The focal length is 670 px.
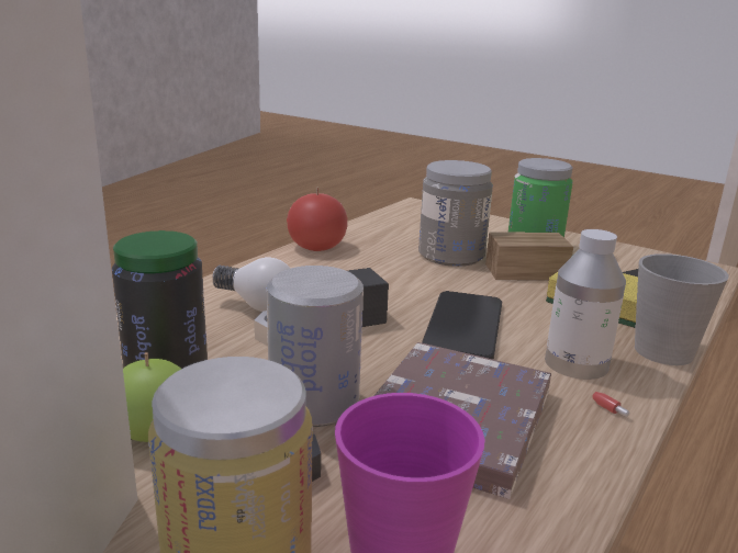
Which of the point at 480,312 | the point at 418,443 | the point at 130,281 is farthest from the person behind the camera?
the point at 480,312

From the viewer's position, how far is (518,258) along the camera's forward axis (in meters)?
0.816

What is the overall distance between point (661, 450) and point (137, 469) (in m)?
0.404

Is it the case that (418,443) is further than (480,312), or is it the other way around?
(480,312)

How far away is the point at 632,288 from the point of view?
0.736 metres

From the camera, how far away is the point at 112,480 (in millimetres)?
406

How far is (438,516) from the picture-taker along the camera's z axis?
1.132 feet

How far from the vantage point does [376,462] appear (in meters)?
0.407

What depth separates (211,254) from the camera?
2887 mm

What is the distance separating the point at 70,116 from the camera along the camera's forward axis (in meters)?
0.330

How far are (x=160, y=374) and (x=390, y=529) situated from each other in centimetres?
22.1

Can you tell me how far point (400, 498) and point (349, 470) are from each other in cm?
3.0

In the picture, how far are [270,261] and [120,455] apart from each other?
31.3 cm

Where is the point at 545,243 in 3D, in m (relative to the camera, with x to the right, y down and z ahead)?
(0.215, -0.041, 0.823)

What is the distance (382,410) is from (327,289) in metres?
0.131

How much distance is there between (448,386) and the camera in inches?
21.68

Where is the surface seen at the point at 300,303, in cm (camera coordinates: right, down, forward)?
(-4.9, 1.9, 48.5)

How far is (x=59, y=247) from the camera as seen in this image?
330 millimetres

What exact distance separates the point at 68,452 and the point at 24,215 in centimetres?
13.1

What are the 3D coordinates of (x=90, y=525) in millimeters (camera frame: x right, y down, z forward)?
(-159, 142, 384)

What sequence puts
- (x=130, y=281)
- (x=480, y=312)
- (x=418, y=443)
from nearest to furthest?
(x=418, y=443) → (x=130, y=281) → (x=480, y=312)
